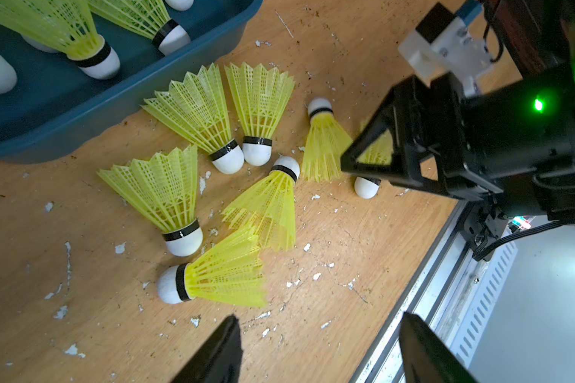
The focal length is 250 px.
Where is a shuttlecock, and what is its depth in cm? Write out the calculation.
Location: (155, 183)
Edges: (147, 160), (172, 253)
Size in the image = sqrt((172 - 147)^2 + (253 - 160)^2) = 96 px
Actual size ≈ 6.9 cm
Distance = focal length * actual size / size in the image = 250 * 6.9 / 96 = 18.0 cm
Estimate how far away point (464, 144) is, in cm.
16.3
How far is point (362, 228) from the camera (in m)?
0.296
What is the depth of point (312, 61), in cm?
29.7
